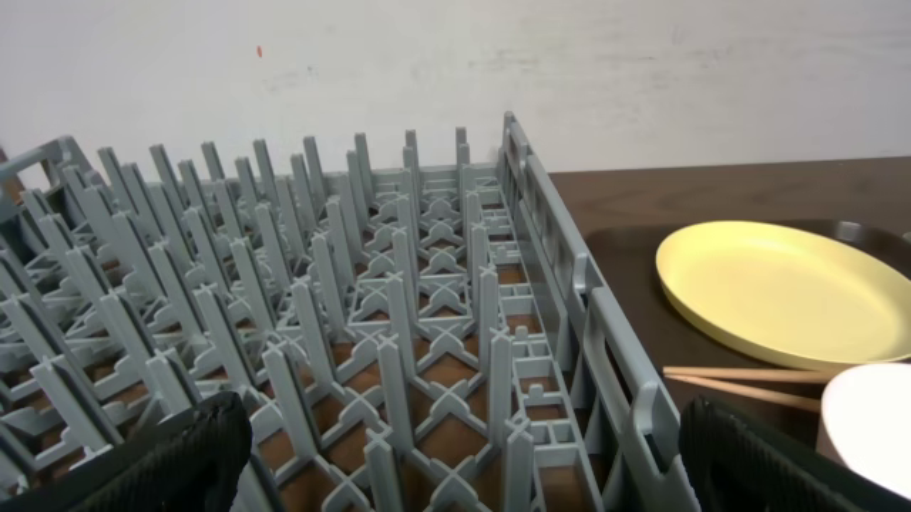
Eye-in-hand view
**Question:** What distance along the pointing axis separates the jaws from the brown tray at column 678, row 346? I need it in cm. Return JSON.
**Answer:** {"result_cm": 19.7}

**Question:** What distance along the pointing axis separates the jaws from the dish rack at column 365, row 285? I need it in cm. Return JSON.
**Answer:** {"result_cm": 26.7}

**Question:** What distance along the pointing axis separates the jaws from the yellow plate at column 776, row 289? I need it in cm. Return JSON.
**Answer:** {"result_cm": 25.8}

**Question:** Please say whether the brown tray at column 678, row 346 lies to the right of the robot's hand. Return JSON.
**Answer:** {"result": true}

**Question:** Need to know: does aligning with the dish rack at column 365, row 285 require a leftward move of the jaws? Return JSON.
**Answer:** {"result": true}

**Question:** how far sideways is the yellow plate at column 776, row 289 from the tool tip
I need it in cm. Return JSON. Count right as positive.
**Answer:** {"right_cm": 26.2}

